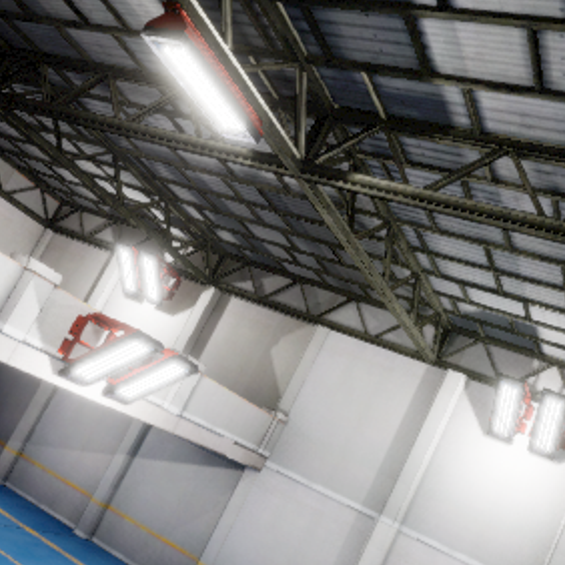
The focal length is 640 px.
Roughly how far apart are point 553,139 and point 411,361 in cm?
874

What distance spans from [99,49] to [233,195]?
162 inches

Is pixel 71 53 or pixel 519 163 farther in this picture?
pixel 71 53

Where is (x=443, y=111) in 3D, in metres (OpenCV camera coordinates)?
(2.14, -2.13, 8.66)

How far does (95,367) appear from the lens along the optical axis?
1119cm

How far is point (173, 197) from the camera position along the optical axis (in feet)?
59.2

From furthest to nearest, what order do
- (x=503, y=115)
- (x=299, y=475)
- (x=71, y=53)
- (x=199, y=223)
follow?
1. (x=199, y=223)
2. (x=299, y=475)
3. (x=71, y=53)
4. (x=503, y=115)

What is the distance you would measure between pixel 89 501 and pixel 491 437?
11467mm

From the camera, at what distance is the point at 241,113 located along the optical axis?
831 cm

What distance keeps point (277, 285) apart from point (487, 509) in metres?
8.84

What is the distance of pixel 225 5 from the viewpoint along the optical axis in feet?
26.6

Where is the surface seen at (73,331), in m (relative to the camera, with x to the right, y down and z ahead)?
(-3.33, 0.93, 11.28)

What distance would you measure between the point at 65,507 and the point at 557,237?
652 inches

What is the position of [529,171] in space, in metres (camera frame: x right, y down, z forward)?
(3.37, -1.46, 8.70)

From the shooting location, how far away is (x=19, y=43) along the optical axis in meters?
14.2

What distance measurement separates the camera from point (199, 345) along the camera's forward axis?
19.4 metres

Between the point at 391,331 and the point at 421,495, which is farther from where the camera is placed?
the point at 391,331

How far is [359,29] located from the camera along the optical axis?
825 centimetres

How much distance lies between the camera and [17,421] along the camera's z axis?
70.1 feet

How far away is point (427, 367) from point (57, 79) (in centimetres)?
995

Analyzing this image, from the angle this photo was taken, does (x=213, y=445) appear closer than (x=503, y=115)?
No

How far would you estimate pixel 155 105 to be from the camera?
1189cm

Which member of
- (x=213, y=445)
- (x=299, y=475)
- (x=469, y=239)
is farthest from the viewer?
(x=299, y=475)
